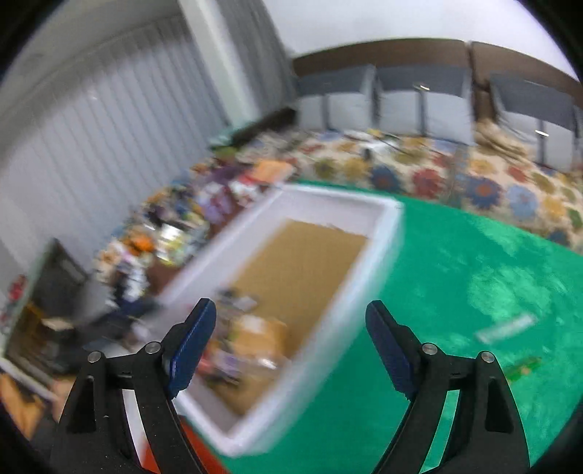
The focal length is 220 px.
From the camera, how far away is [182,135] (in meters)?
1.578

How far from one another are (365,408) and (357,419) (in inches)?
0.76

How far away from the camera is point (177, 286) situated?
0.401 meters

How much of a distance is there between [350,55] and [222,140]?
107.5 centimetres

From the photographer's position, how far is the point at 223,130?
161.3 centimetres

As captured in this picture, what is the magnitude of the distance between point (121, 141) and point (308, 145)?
1478 mm

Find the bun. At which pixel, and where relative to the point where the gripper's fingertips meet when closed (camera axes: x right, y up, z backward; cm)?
(262, 335), offset (-4.0, -10.8, -19.4)

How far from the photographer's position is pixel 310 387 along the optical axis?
28.6cm

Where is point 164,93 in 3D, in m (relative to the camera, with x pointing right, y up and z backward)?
(-0.995, 1.195, -1.300)

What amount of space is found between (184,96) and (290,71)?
0.877m

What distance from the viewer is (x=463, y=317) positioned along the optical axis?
0.889ft

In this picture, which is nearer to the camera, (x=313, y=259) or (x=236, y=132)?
(x=313, y=259)

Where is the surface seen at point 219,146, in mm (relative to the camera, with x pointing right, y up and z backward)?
(-513, 708, -1508)

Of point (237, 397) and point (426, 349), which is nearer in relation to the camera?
point (426, 349)

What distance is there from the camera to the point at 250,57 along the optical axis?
1.233 m

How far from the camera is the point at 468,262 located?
33.3 cm

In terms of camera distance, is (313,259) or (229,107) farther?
(229,107)

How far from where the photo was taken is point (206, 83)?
1.420 metres
